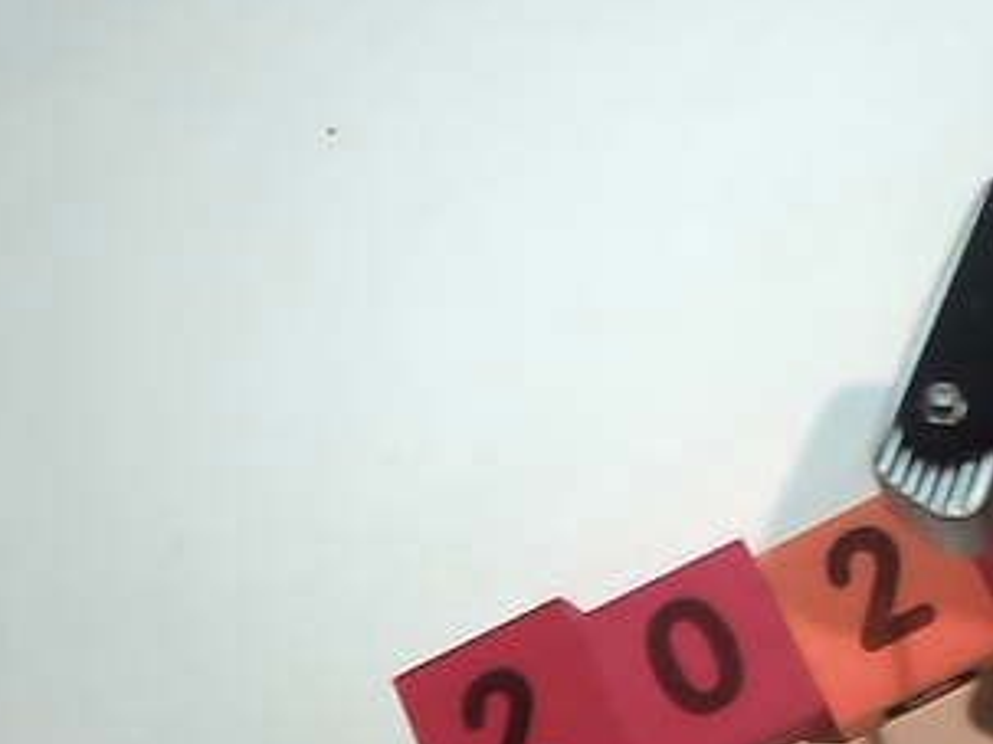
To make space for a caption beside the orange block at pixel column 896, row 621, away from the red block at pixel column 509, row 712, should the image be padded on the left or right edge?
right
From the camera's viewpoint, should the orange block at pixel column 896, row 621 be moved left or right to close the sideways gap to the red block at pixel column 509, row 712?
left
